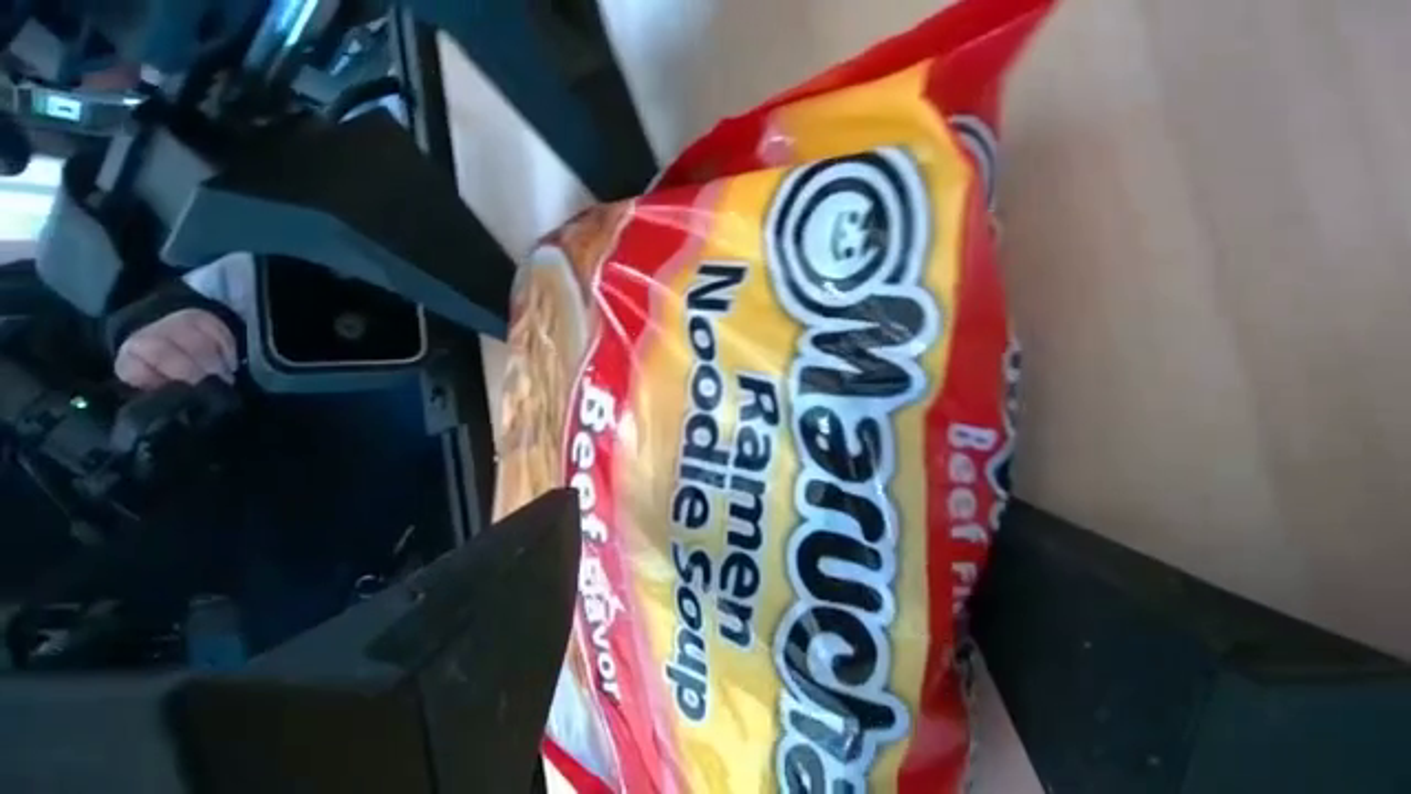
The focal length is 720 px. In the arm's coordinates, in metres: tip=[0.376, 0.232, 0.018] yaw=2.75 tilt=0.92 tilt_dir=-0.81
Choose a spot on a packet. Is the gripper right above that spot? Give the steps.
Packet: at (761, 376)
Spot straight below the gripper: (774, 522)
Error right in the image ≈ 0.013 m
Error up in the image ≈ 0.021 m
Image right, in the arm's axes = (cos(yaw), sin(yaw)) = (cos(2.75), sin(2.75)) = (-0.924, 0.382)
Image up, in the arm's axes = (-sin(yaw), cos(yaw)) = (-0.382, -0.924)
Move = error right × image right + error up × image up = 0.013 × (-0.924, 0.382) + 0.021 × (-0.382, -0.924) = (-0.020, -0.014) m
Goal = tip + move = (0.376, 0.232) + (-0.020, -0.014) = (0.356, 0.218) m
Length of the move = √((-0.020)² + (-0.014)²) = 0.024 m
Lined up (within 0.02 m)? 0.024 ≥ 0.02, so no
